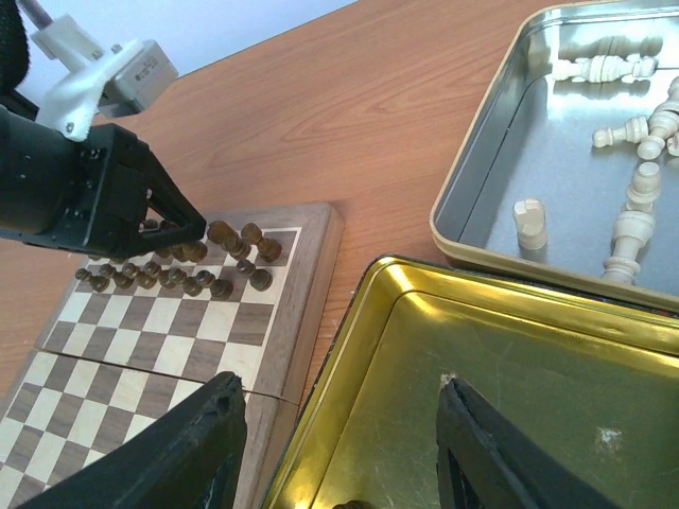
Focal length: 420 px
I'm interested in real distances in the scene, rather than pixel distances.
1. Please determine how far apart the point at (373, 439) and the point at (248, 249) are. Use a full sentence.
The vector from the point at (373, 439) to the point at (248, 249) has a length of 16.4 cm.
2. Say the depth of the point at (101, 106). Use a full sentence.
Looking through the camera, the point at (101, 106) is about 24.4 cm away.
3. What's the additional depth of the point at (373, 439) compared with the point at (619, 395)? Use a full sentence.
How much farther the point at (373, 439) is than the point at (619, 395) from the camera: 4.0 cm.
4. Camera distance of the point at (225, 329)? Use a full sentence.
In camera coordinates, the point at (225, 329) has a depth of 29.4 cm.
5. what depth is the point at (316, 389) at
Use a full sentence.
The camera is separated from the point at (316, 389) by 21.2 cm.
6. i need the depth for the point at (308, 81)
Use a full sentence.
The point at (308, 81) has a depth from the camera of 45.2 cm.
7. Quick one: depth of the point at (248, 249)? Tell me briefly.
The point at (248, 249) is at a depth of 31.9 cm.
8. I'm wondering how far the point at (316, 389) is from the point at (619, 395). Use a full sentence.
The straight-line distance between the point at (619, 395) and the point at (316, 389) is 14.5 cm.
